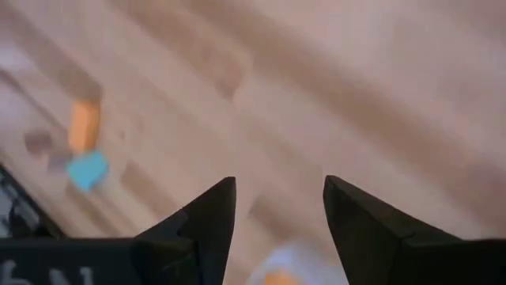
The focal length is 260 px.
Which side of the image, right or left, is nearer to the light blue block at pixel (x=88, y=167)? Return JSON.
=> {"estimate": "left"}
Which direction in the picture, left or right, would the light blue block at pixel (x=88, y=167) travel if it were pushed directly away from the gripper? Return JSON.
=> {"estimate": "left"}
